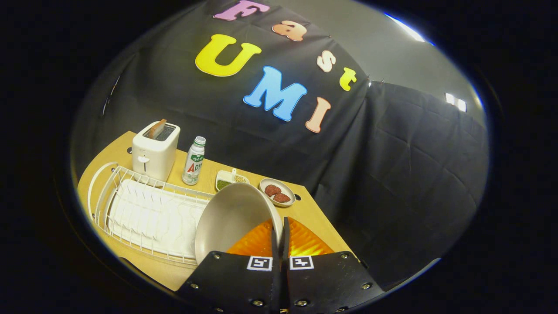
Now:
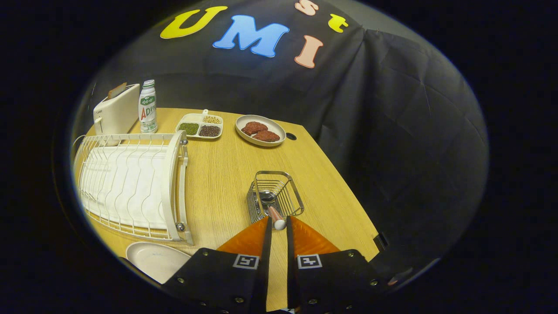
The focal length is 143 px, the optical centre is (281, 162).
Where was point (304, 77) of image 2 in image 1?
[309, 141]
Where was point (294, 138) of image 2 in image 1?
[299, 198]
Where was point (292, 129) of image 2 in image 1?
[297, 190]
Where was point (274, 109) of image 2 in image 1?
[282, 168]
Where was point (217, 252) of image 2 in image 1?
on the gripper
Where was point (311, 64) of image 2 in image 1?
[317, 129]
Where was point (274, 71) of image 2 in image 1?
[288, 135]
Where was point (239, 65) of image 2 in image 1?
[261, 126]
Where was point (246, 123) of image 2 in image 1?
[266, 186]
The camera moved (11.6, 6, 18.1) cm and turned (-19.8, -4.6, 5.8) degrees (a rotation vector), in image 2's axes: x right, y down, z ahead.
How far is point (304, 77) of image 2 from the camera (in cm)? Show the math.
In image 1: (309, 141)
Lens distortion: too large to triangulate
Estimated depth ≈ 69.6 cm
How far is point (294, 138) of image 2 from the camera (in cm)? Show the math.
In image 1: (299, 198)
Lens distortion: too large to triangulate
Estimated depth ≈ 64.7 cm
